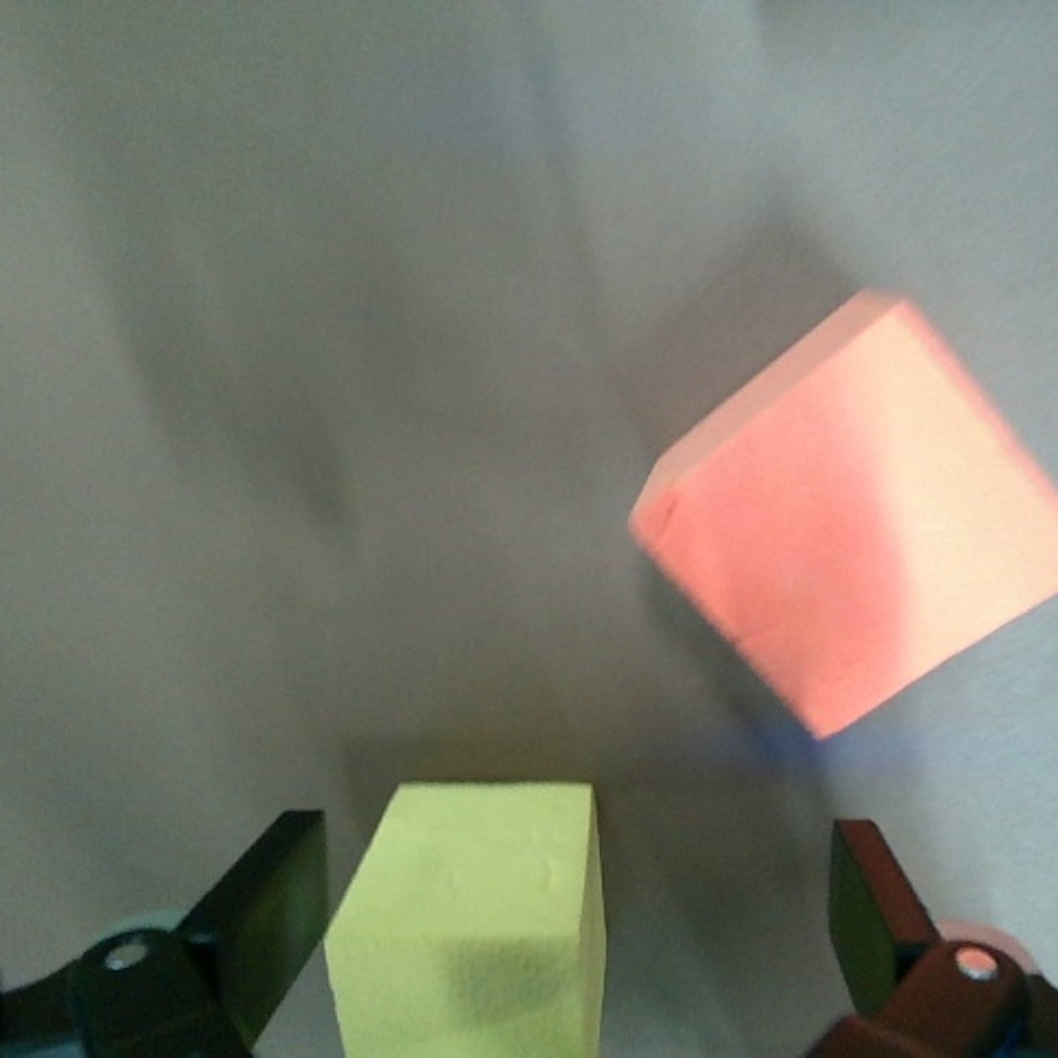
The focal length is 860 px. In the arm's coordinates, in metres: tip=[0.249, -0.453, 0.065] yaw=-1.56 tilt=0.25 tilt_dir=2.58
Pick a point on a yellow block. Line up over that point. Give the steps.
Yellow block: pixel (470, 915)
Going straight down, the gripper lands at: (634, 683)
Error right in the image ≈ -0.028 m
Error up in the image ≈ -0.027 m
Image right, in the arm's axes = (cos(yaw), sin(yaw)) = (cos(-1.56), sin(-1.56)) = (0.011, -1.000)
Image up, in the arm's axes = (-sin(yaw), cos(yaw)) = (1.000, 0.011)
Move = error right × image right + error up × image up = -0.028 × (0.011, -1.000) + (-0.027) × (1.000, 0.011) = (-0.027, 0.028) m
Target = tip + move = (0.249, -0.453) + (-0.027, 0.028) = (0.222, -0.425) m
Length of the move = √((-0.027)² + 0.028²) = 0.039 m
Lined up already (within 0.02 m)? 0.039 ≥ 0.02, so no
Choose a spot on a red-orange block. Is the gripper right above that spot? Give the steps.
Red-orange block: pixel (871, 541)
Going straight down, the gripper lands at: (634, 683)
Error right in the image ≈ 0.054 m
Error up in the image ≈ 0.060 m
Image right, in the arm's axes = (cos(yaw), sin(yaw)) = (cos(-1.56), sin(-1.56)) = (0.011, -1.000)
Image up, in the arm's axes = (-sin(yaw), cos(yaw)) = (1.000, 0.011)
Move = error right × image right + error up × image up = 0.054 × (0.011, -1.000) + 0.060 × (1.000, 0.011) = (0.061, -0.053) m
Target = tip + move = (0.249, -0.453) + (0.061, -0.053) = (0.310, -0.506) m
Length of the move = √(0.061² + (-0.053)²) = 0.081 m
Lined up (within 0.02 m)? 0.081 ≥ 0.02, so no
